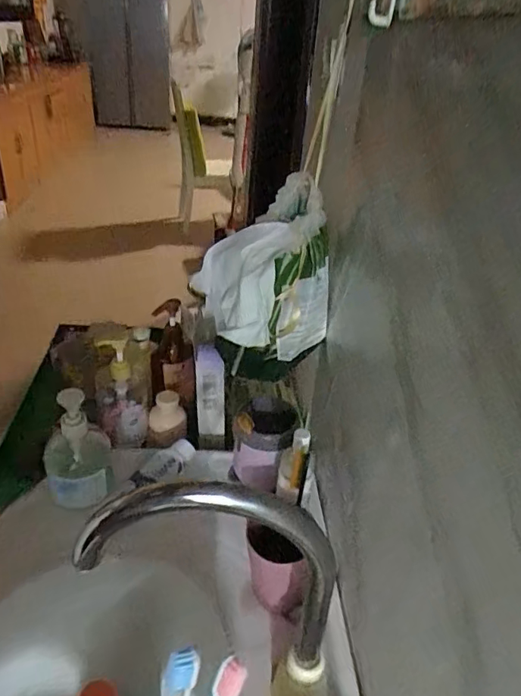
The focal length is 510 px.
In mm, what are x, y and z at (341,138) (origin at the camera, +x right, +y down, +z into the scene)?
(92, -237, 580)

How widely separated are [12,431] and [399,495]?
66.6 centimetres

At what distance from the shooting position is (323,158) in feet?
1.937

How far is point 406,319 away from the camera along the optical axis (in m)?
0.690

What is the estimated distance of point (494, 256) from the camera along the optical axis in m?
0.639

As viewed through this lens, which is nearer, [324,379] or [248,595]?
[248,595]

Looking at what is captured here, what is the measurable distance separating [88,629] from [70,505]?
0.494 ft

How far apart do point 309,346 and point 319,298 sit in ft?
0.252

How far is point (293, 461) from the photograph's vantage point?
0.575 m

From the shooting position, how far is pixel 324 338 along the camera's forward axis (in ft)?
2.287

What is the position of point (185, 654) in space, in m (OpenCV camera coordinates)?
(-0.043, 0.177, 0.296)

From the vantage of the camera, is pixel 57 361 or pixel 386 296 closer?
pixel 386 296

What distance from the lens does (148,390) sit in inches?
31.27

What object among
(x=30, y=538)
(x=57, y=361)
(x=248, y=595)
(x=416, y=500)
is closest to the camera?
(x=416, y=500)

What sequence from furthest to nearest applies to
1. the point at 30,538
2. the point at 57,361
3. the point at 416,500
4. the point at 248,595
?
the point at 57,361 → the point at 30,538 → the point at 248,595 → the point at 416,500

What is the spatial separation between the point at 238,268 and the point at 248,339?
8.2 cm

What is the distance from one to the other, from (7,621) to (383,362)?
559 mm

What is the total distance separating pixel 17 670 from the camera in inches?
23.11

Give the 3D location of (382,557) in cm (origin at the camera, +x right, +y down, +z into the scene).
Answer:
(12.6, 21.5, 52.9)

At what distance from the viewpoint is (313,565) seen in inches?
15.02

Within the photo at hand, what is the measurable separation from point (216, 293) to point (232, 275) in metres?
0.043

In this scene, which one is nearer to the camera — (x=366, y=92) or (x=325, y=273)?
(x=366, y=92)

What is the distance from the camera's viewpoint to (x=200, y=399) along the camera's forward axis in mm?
817
